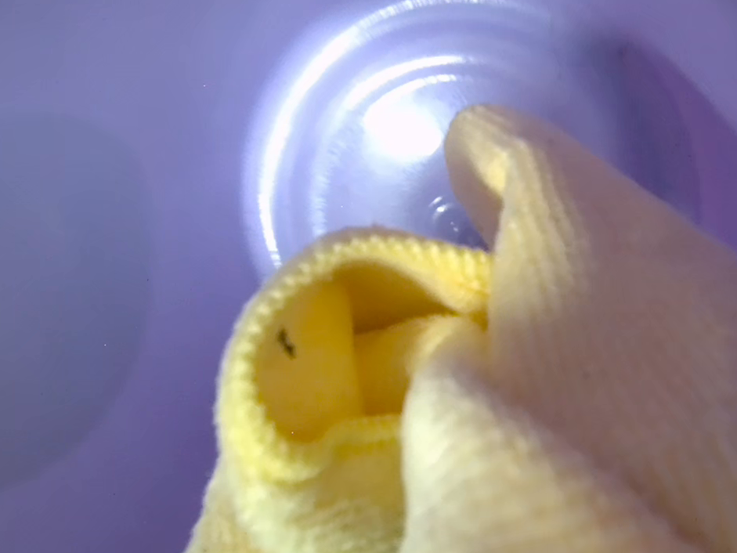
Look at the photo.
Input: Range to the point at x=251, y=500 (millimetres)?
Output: About 69 millimetres from the camera.
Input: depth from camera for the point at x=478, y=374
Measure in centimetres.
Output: Maybe 6.4 centimetres.
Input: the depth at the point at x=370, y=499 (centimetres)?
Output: About 6.8 centimetres.
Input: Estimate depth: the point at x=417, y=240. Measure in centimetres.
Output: Estimated at 7.6 centimetres.
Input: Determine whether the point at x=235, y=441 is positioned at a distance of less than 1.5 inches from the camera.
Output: no
